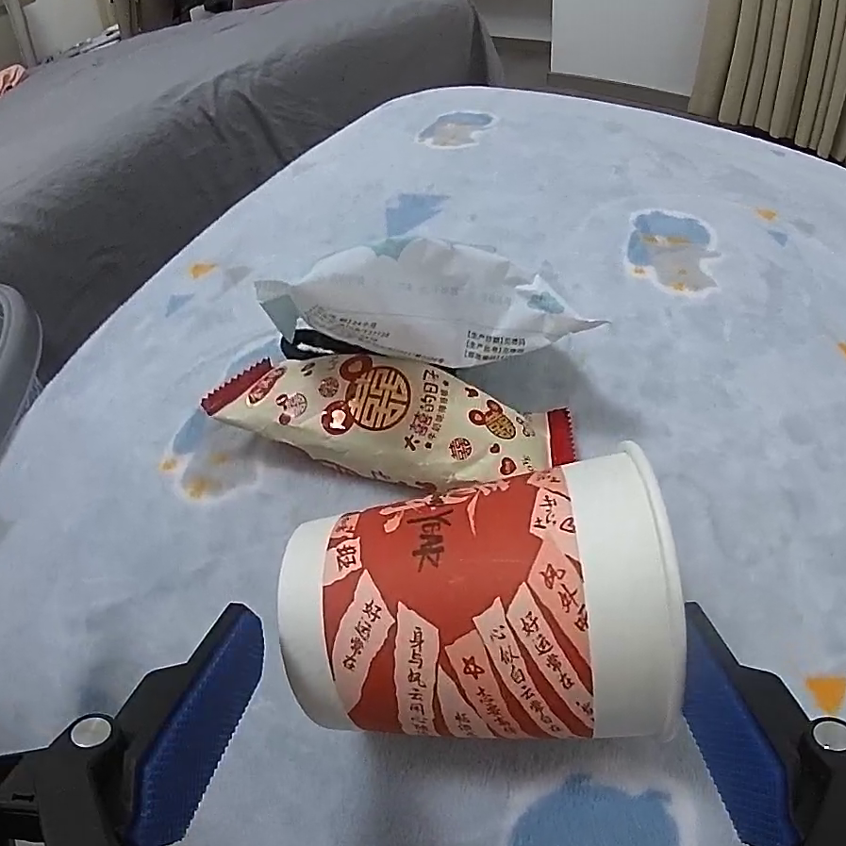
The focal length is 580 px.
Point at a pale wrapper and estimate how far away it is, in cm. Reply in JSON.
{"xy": [423, 292], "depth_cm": 16.7}
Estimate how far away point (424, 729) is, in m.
0.115
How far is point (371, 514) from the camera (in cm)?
12.8
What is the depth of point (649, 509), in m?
0.106
